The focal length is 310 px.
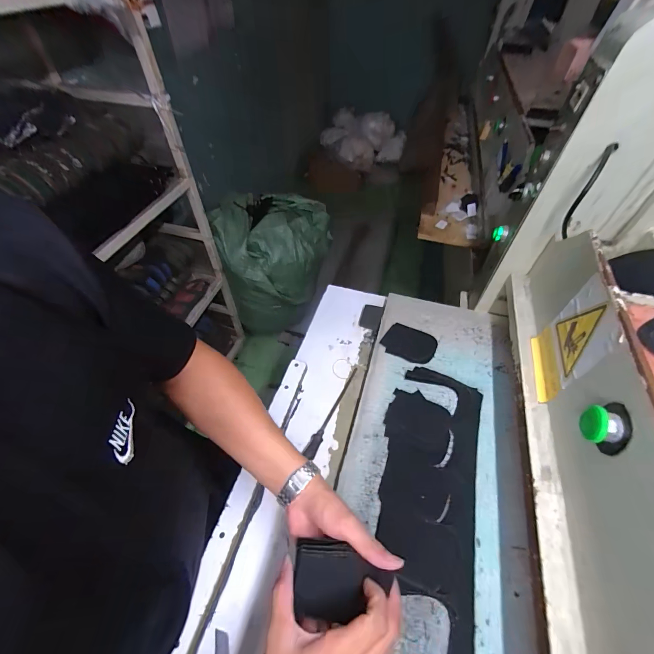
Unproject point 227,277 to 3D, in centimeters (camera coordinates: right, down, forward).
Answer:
(-47.2, -23.6, 146.8)

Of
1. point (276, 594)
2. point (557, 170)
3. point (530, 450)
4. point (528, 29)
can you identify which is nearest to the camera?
point (276, 594)

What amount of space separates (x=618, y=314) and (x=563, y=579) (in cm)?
30.6

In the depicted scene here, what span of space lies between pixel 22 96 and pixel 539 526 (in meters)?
1.350

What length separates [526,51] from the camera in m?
1.533

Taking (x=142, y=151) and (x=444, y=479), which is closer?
(x=444, y=479)

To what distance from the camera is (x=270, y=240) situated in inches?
53.56

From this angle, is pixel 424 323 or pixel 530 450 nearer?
pixel 530 450

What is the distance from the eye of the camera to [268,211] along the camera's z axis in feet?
4.665

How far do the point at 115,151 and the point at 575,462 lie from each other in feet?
4.263

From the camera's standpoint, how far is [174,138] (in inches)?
39.63

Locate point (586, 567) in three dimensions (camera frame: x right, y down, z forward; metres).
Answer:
(0.318, 0.295, 0.380)

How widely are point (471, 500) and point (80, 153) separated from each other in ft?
4.051

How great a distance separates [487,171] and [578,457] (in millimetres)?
991

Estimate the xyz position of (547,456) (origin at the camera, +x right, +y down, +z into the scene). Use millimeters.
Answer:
(298, 175, 419)

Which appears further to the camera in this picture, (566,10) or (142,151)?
(566,10)

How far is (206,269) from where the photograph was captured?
4.792 feet

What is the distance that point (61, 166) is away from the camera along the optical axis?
828mm

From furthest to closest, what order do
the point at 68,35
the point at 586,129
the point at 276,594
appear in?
the point at 68,35 → the point at 586,129 → the point at 276,594

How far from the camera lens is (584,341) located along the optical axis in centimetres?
41.3

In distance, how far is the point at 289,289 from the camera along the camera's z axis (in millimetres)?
1443

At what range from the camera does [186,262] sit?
143.8 centimetres

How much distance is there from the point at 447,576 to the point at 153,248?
1475 millimetres
